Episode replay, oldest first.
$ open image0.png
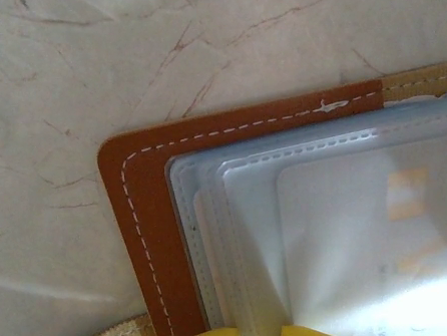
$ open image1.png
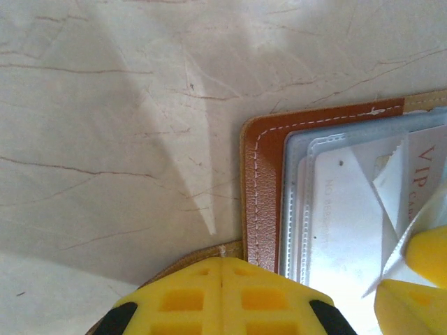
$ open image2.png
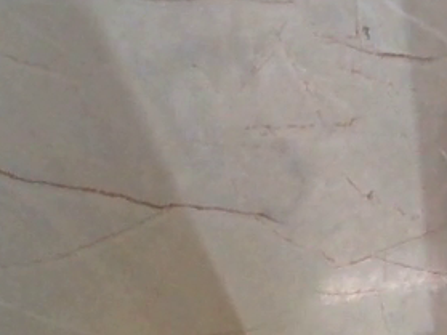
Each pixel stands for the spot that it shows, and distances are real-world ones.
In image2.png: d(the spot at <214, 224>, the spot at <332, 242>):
17 millimeters
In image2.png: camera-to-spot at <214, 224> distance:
81 millimeters
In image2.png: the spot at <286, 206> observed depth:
82 millimeters
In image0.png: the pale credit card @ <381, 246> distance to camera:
83 millimeters
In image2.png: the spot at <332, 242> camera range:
85 millimeters
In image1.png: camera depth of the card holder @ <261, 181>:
81 millimeters
